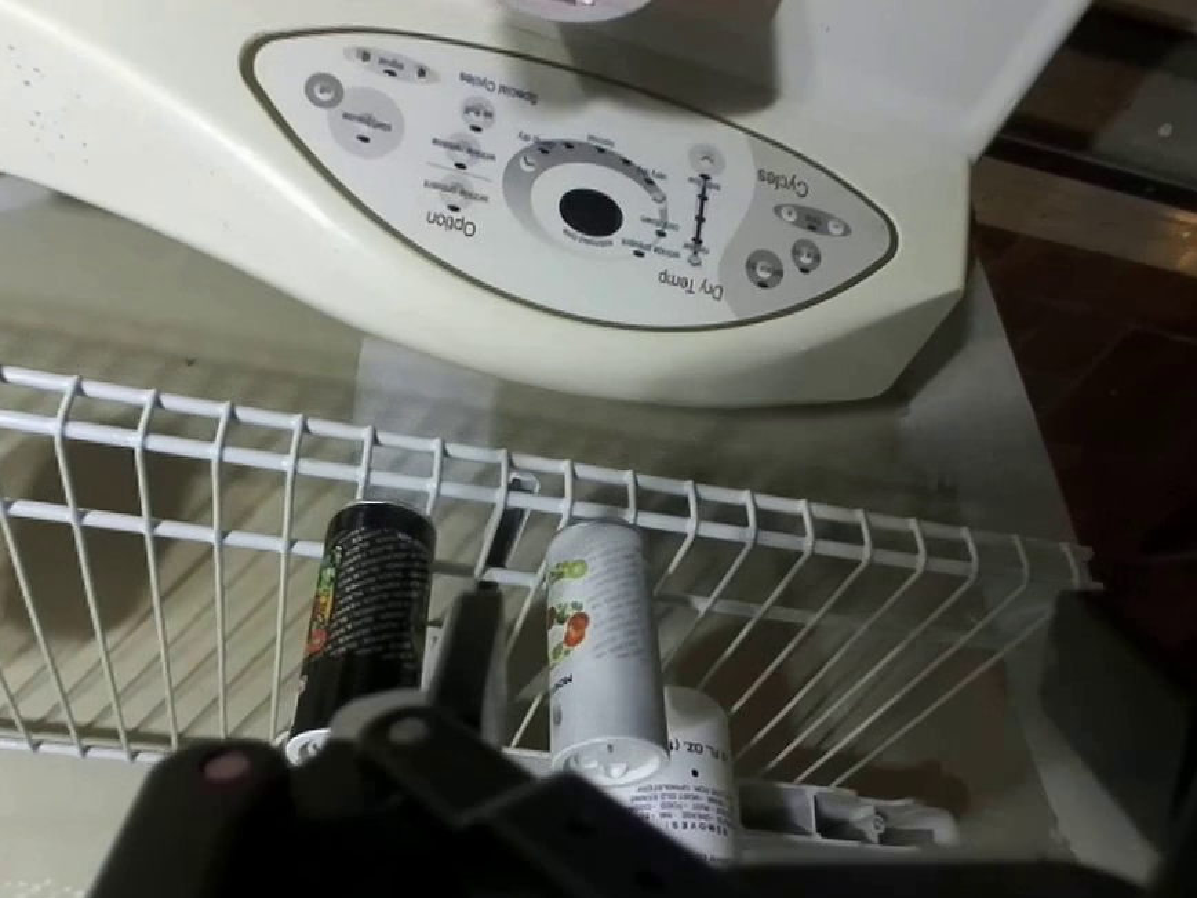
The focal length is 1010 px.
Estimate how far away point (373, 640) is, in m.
0.330
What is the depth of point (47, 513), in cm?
37.4
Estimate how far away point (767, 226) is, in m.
0.551
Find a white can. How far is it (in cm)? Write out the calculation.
Position in the image: (606, 691)
Edges: (549, 655), (656, 652)
Apparent size = √((656 - 549)² + (655 - 652)²) = 107 px
True size ≈ 3.7 cm
Distance from the camera = focal length · true size / apparent size = 1010 · 3.7 / 107 = 34.9 cm
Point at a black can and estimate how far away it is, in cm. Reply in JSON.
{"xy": [373, 581], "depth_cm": 34.3}
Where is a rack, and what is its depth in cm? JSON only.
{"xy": [122, 556], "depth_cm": 65.8}
